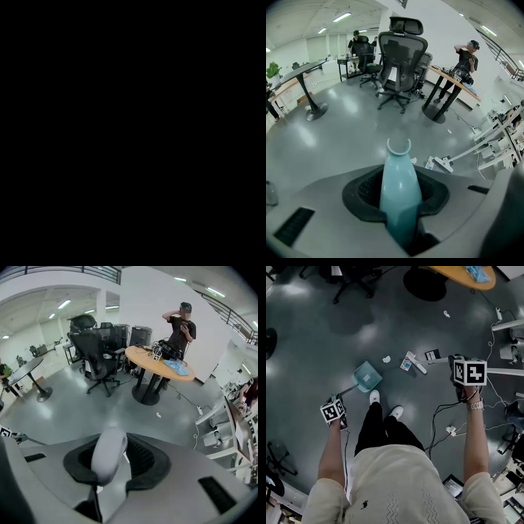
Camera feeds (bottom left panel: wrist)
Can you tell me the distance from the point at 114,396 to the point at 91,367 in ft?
2.21

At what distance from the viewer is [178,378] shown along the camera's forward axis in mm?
678

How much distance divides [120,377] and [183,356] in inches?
52.78

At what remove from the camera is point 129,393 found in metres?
1.52

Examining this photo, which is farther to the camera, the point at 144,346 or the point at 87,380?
the point at 87,380

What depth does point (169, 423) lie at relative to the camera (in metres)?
1.20

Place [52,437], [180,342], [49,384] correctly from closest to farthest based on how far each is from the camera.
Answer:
1. [52,437]
2. [180,342]
3. [49,384]

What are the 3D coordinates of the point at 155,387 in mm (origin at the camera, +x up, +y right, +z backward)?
(182, 634, -1767)

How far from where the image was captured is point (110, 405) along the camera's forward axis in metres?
1.26

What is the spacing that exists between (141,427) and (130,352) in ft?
3.44

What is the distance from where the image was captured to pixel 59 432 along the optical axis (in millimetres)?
773

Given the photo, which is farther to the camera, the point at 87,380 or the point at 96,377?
the point at 87,380

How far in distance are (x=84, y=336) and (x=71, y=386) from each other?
47.39 inches

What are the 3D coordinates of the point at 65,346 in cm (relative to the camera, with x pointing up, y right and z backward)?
(162.9, -200.7, -172.6)

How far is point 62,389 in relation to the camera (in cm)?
129.1

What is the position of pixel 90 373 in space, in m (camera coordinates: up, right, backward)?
(0.335, -0.566, -1.032)

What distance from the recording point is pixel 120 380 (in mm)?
1729

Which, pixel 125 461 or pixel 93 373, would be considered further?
pixel 93 373

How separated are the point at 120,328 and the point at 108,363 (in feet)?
6.42

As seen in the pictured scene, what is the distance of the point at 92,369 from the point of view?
955 mm

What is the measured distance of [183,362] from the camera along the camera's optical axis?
109.6cm

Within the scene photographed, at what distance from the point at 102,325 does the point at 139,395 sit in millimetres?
2106

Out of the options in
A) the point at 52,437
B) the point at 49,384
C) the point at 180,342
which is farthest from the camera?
the point at 49,384
